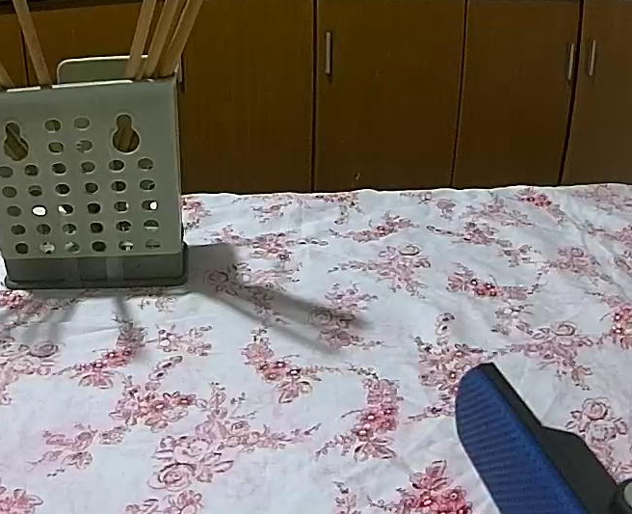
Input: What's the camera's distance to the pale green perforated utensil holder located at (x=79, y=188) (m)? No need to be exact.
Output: Approximately 0.35 m.
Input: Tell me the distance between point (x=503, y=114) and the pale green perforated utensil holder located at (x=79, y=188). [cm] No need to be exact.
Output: Approximately 151 cm.
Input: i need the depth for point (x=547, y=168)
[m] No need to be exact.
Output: Approximately 1.75 m.
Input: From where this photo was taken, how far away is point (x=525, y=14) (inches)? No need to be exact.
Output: Approximately 59 in.
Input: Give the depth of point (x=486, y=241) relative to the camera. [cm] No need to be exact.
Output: Approximately 47 cm.
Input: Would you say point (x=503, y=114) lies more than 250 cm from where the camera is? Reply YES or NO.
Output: NO.
